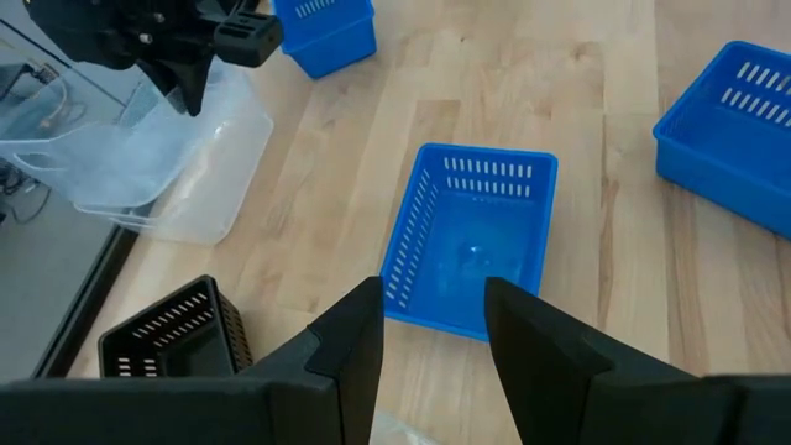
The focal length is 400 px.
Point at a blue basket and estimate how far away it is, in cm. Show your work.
Position in the image: (723, 130)
Edge pixels: (722, 50), (722, 205)
Span in the image = 205 − 50 = 155 px
Real span ≈ 12.3 cm
Depth = focal length × real span / span in the image = 400 × 12.3 / 155 = 31.7 cm
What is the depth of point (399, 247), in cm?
31.7
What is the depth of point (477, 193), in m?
0.368
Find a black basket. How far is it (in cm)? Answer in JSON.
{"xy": [179, 340], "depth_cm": 37.5}
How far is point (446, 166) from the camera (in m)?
0.352
